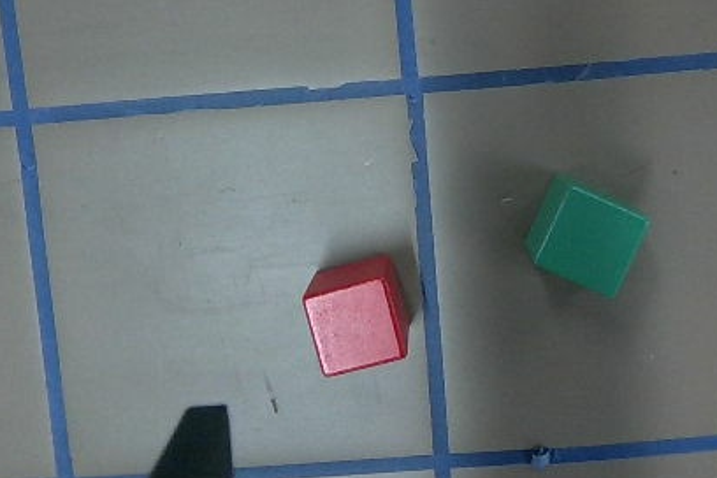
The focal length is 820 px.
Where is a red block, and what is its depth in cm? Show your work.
Pixel: (355, 306)
Edges: (344, 266), (371, 366)
Span in pixels = √((371 − 344)² + (366 − 266)²) = 104 px
Physical span ≈ 6.1 cm
Distance = focal length × physical span / span in pixels = 820 × 6.1 / 104 = 48.1 cm
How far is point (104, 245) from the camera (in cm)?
51.0
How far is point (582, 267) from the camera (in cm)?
45.1
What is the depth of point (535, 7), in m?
0.483
